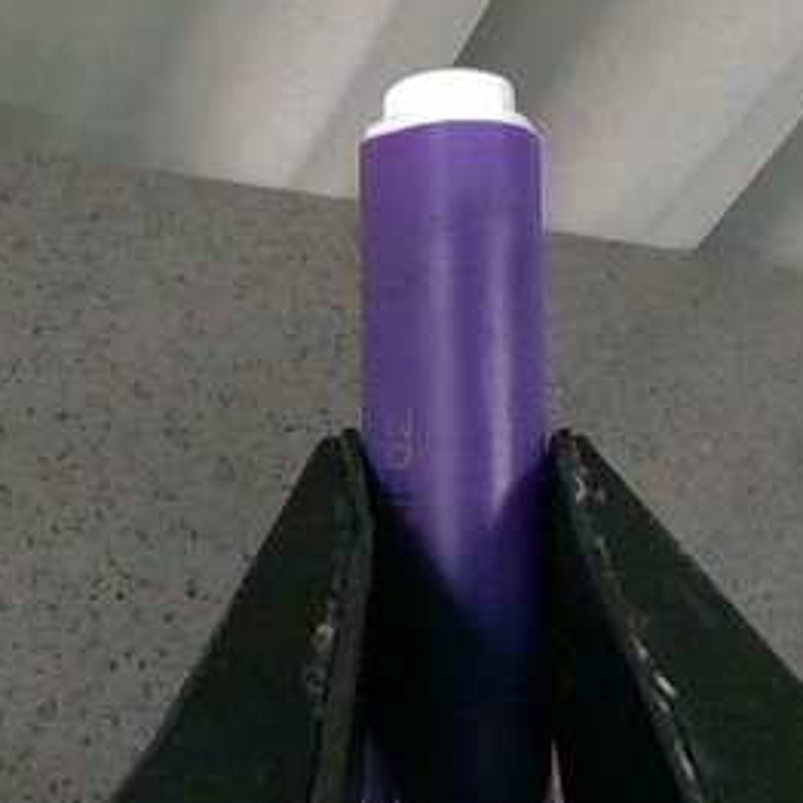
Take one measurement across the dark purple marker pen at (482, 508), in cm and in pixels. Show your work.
Physical size ≈ 1.2 cm
Edge pixels: (378, 509), (540, 508)
Size in the image = √((540 − 378)² + (509 − 508)²) = 162 px
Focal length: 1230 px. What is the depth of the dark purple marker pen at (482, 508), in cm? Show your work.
Depth = focal length × physical size / size in the image = 1230 × 1.2 / 162 = 9.1 cm
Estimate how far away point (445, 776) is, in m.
0.083
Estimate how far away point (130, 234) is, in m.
0.363
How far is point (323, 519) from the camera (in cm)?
8.7
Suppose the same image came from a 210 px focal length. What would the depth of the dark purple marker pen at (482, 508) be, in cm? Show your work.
Depth = focal length × physical size / size in the image = 210 × 1.2 / 162 = 1.6 cm
